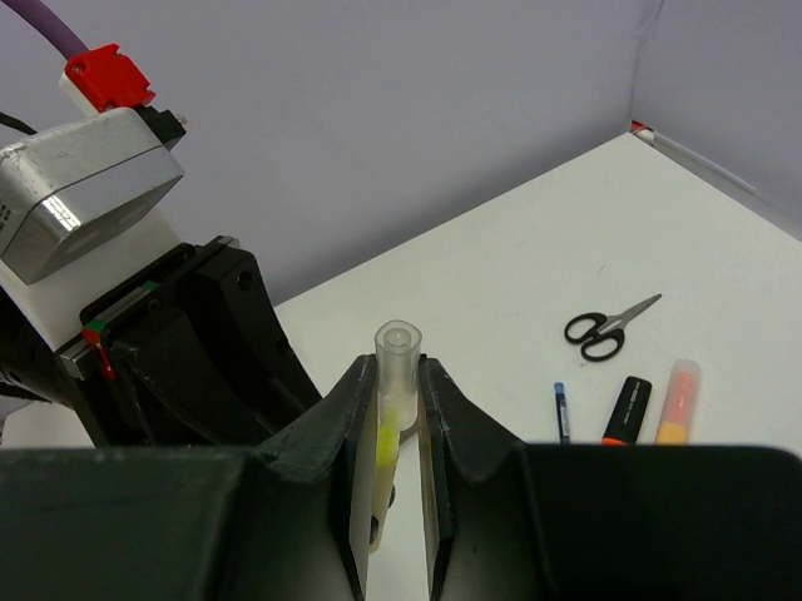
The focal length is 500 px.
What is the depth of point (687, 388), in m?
0.455
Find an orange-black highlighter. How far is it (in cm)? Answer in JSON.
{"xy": [627, 411], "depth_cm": 45.7}
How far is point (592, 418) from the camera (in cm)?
47.5
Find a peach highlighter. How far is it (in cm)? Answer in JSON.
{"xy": [678, 402], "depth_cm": 44.9}
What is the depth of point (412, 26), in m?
0.537
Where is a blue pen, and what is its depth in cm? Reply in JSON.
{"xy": [560, 411], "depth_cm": 48.2}
